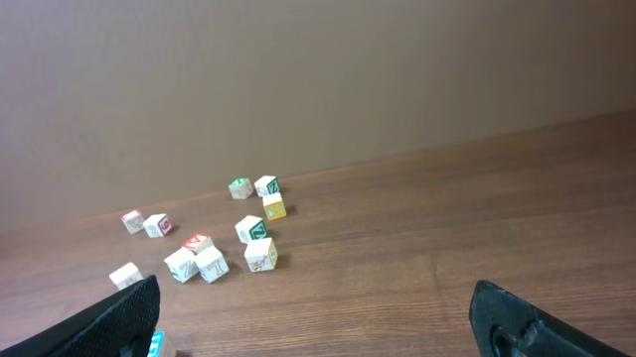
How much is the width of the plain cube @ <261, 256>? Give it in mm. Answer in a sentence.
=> I'd estimate 38 millimetres.
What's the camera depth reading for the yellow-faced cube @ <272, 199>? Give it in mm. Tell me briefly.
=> Around 512 millimetres.
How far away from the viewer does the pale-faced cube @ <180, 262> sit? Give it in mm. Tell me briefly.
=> Somewhere near 407 millimetres.
